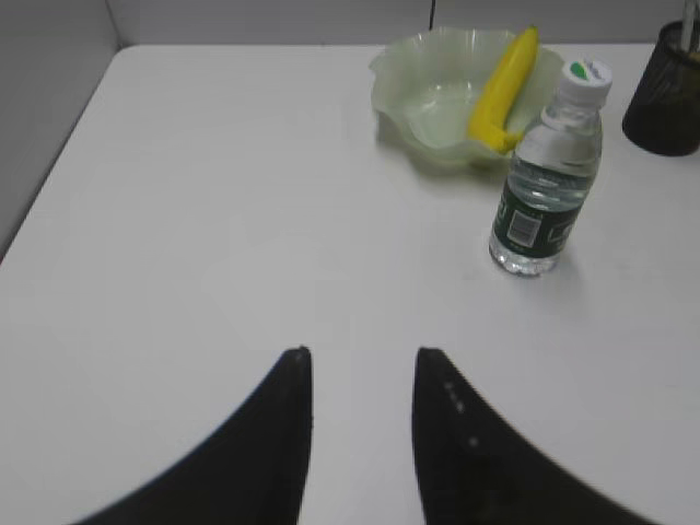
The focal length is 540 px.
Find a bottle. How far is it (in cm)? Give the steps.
Position in the image: (546, 186)
Endpoints: (513, 153), (594, 180)
Apparent span = √((594 − 513)² + (180 − 153)²) = 85 px
Actual span ≈ 5.8 cm
Distance = focal length × actual span / apparent span = 540 × 5.8 / 85 = 36.8 cm
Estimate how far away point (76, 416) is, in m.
0.367
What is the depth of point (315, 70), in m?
0.660
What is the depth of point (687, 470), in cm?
34.5
